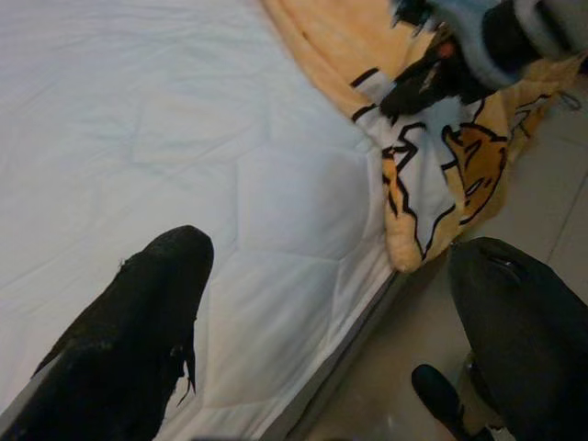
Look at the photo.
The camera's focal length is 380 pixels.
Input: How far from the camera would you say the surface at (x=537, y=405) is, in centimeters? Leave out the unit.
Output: 6.4
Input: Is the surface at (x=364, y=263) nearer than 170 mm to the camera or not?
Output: no
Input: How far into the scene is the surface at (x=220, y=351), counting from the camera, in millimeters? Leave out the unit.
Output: 269
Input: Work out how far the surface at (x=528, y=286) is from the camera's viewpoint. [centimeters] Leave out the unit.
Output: 7.2
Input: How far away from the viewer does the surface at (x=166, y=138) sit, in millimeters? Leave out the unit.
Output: 341
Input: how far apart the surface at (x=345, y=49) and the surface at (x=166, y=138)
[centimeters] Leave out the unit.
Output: 18.8
